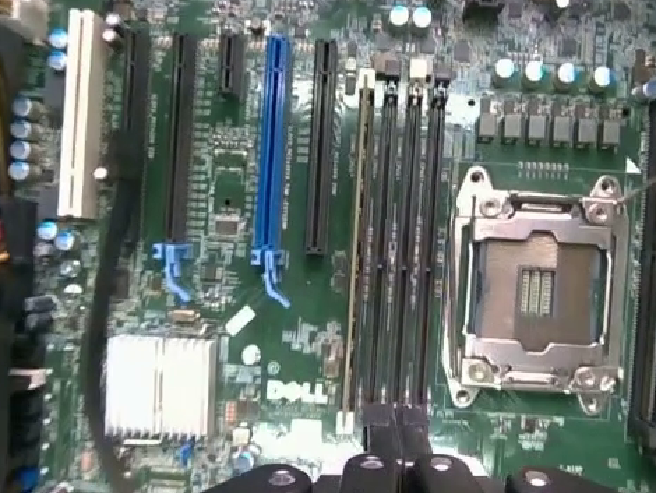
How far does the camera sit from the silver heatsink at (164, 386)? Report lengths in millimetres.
About 235 mm.
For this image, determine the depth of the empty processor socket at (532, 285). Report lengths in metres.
About 0.230 m.
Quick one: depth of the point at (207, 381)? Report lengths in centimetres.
About 23.4 cm.
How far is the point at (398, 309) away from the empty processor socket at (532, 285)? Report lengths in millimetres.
About 58 mm.
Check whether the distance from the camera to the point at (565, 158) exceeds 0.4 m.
Nope.
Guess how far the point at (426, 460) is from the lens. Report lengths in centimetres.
About 11.3 cm.
